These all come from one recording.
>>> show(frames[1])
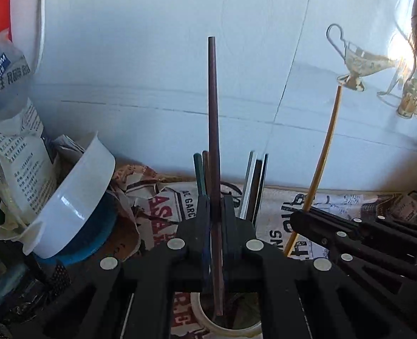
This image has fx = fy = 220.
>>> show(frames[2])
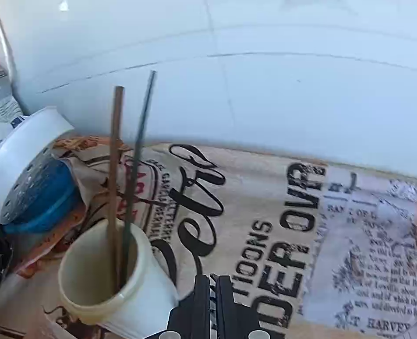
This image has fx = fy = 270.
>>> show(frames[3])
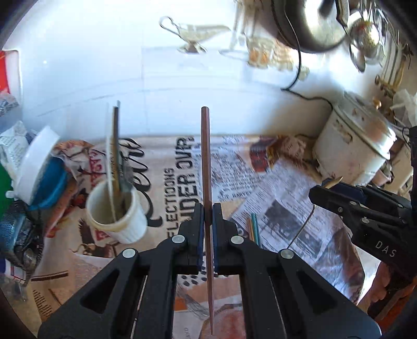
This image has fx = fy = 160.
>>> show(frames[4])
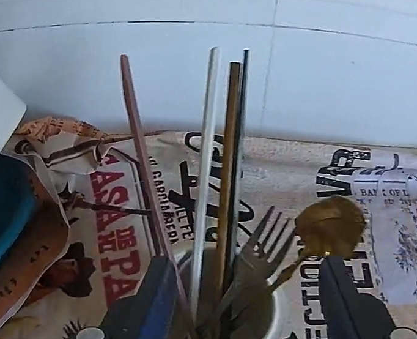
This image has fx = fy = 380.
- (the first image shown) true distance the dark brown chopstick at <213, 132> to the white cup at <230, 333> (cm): 19.2
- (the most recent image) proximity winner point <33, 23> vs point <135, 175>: point <33, 23>
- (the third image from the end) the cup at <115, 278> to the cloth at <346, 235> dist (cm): 24.6
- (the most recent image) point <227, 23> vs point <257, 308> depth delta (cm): 8.0
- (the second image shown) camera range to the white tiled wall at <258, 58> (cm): 25.1
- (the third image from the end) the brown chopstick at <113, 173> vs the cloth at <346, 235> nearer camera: brown chopstick
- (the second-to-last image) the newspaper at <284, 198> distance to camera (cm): 36.0
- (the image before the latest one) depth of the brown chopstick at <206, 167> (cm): 13.7
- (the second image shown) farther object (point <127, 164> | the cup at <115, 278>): point <127, 164>
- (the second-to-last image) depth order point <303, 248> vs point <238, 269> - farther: point <303, 248>
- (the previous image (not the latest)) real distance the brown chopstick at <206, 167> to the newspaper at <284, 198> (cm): 30.2
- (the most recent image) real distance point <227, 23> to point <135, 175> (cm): 18.9
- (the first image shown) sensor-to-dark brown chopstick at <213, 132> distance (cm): 13.8
